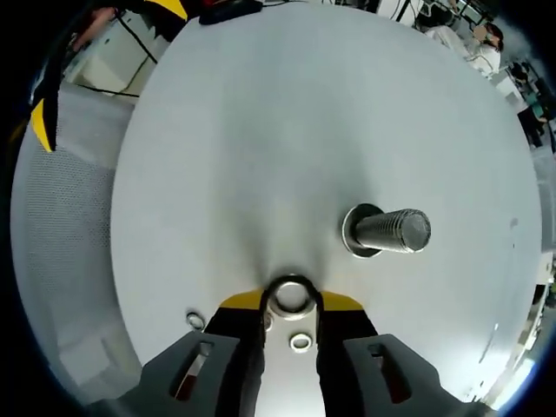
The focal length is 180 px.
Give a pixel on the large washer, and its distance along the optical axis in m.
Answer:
(289, 282), 0.120 m

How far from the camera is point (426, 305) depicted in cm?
11.8

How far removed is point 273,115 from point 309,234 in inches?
3.97

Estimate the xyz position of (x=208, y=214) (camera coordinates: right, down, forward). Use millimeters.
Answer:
(-57, 1, 130)

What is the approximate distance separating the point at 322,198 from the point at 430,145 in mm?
133

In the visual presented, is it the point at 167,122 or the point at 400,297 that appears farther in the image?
the point at 167,122

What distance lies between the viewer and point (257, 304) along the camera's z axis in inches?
3.28

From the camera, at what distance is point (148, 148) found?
13.8 cm

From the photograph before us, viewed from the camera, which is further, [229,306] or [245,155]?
[245,155]

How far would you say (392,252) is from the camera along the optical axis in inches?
4.90

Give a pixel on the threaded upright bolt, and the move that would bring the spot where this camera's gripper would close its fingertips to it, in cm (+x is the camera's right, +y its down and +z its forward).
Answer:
(391,230), offset (4.4, -5.4, -5.2)

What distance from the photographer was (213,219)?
5.11 inches

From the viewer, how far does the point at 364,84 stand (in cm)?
14.0

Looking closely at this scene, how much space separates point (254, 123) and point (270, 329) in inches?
6.45

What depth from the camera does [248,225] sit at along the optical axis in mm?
129

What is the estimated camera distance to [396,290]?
12.1 centimetres

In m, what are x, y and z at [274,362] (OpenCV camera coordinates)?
(-0.009, 0.126, 0.117)

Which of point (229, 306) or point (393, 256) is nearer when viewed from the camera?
point (229, 306)

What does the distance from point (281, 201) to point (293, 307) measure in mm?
77
